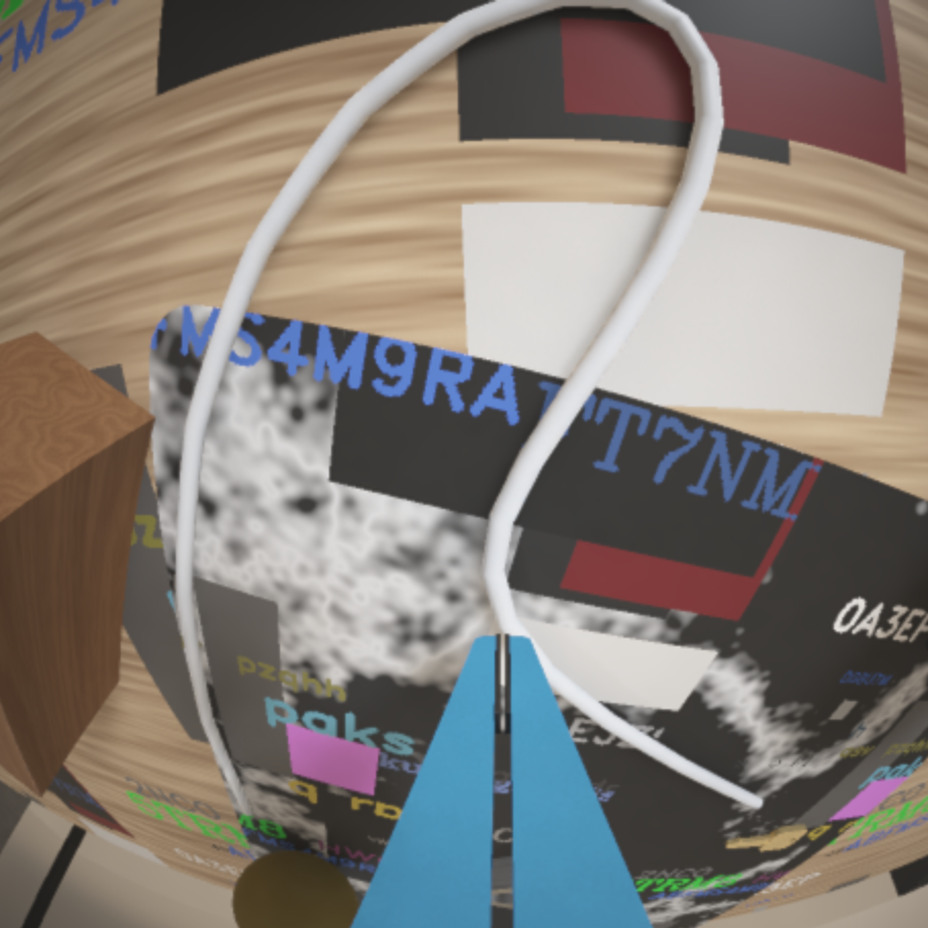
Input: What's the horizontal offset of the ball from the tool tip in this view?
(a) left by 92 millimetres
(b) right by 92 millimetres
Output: (a) left by 92 millimetres
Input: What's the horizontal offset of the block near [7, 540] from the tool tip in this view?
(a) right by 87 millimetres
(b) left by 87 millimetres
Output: (b) left by 87 millimetres
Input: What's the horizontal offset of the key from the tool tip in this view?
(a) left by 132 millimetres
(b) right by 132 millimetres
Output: (b) right by 132 millimetres
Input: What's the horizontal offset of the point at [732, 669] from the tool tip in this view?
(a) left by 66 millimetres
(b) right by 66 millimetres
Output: (b) right by 66 millimetres
